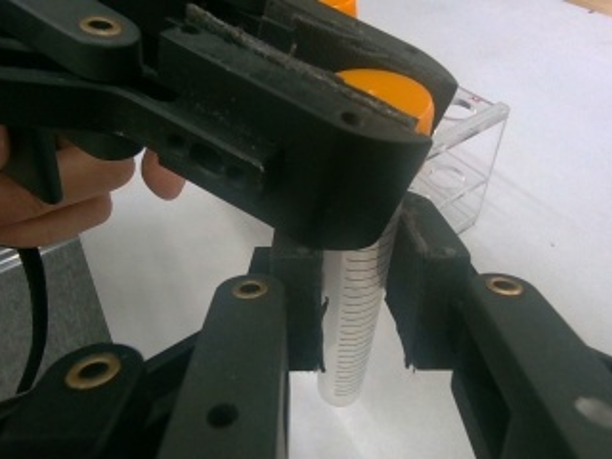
Operator: Quick one: the tube located at (356,324) or the spot at (136,224), which is farther out from the camera? Format: JSON
Robot: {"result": "spot at (136,224)"}
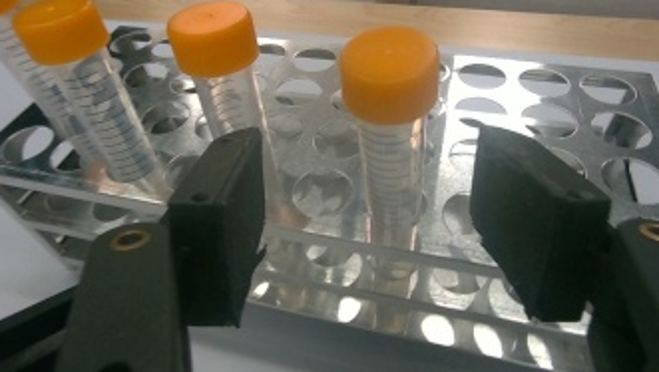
Operator: Quick one: the orange-capped tube located at (391,130) or the spot at (421,249), which is farther out from the camera? Format: JSON
Robot: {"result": "spot at (421,249)"}
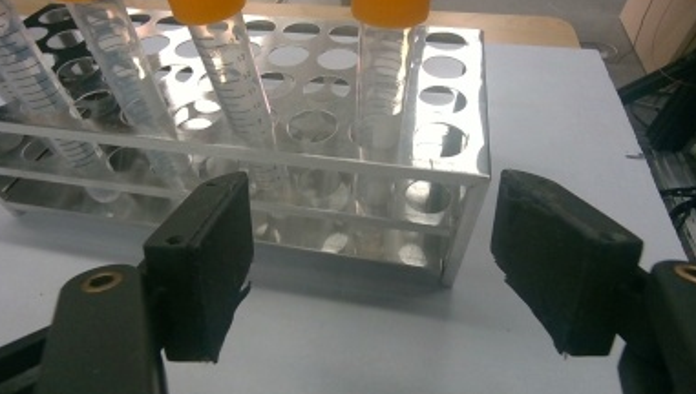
Operator: Quick one: the rack located at (231,148) or the spot at (685,17), which is farther out from the camera? Format: JSON
Robot: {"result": "spot at (685,17)"}
